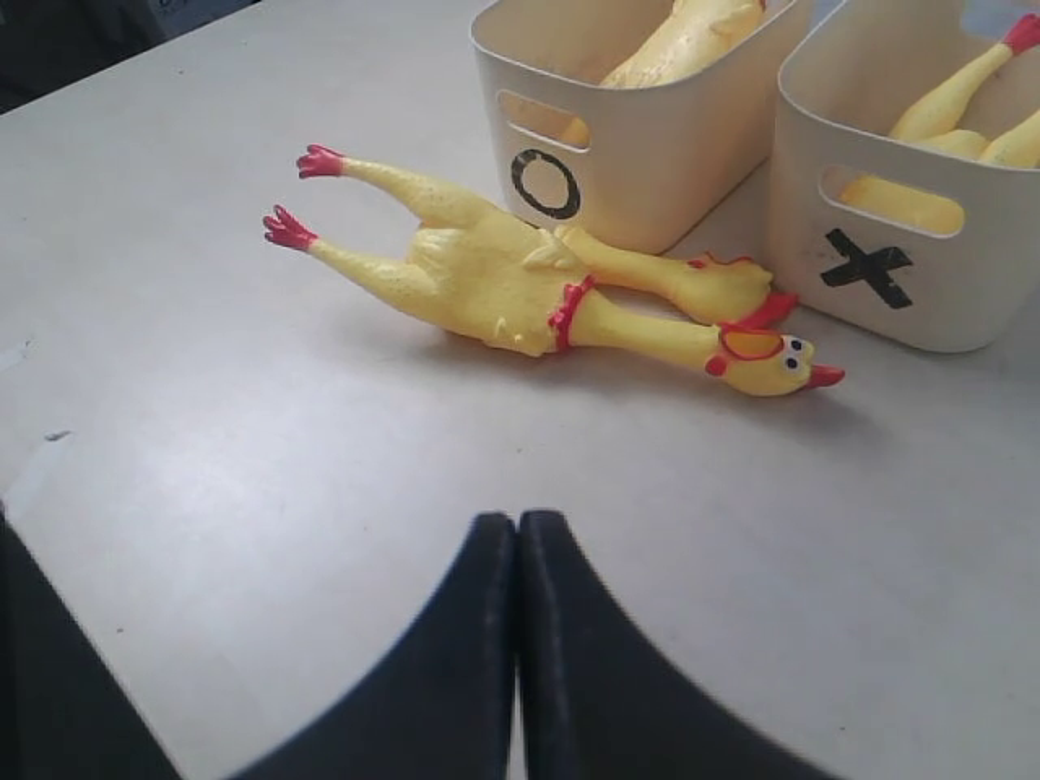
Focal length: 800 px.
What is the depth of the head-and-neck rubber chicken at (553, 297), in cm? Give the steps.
Real size ≈ 7.2 cm
Endpoints: (527, 355), (574, 251)
Size in the image = √((574 - 527)² + (355 - 251)²) = 114 px
Depth = focal length · real size / size in the image = 800 · 7.2 / 114 = 50.5 cm
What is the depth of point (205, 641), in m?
0.417
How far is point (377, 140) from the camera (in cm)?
73.6
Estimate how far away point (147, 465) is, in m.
0.500
